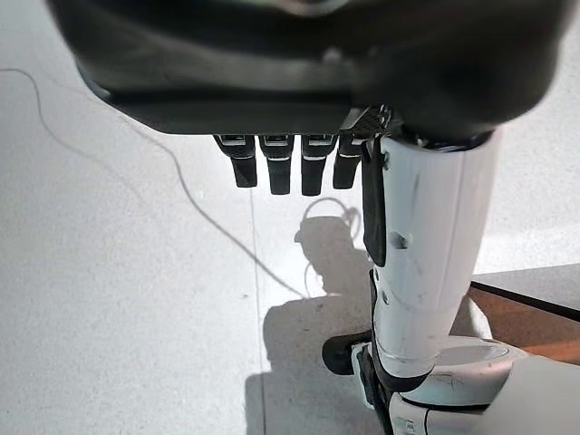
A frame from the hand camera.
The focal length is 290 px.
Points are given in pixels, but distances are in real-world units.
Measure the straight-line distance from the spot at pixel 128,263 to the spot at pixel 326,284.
0.391 meters
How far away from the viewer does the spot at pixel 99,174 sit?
0.640 meters
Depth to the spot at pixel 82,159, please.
0.655 meters
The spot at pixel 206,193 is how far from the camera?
0.589 meters
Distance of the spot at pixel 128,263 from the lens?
0.580 meters
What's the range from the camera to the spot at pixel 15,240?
0.635 meters
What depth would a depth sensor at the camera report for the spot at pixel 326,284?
0.511 meters
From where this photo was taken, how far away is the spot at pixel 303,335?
0.496 meters
